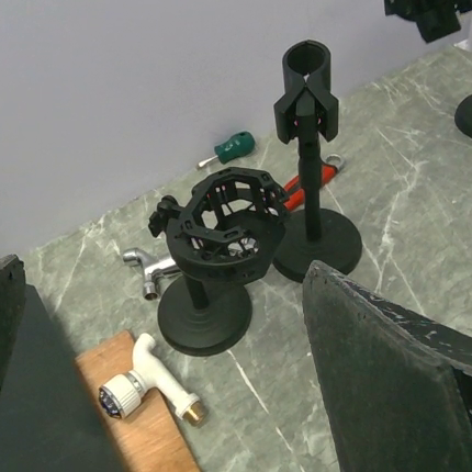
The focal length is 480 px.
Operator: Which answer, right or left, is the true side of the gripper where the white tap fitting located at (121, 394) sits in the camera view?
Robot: Left.
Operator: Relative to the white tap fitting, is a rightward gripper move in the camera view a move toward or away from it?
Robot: Away from.
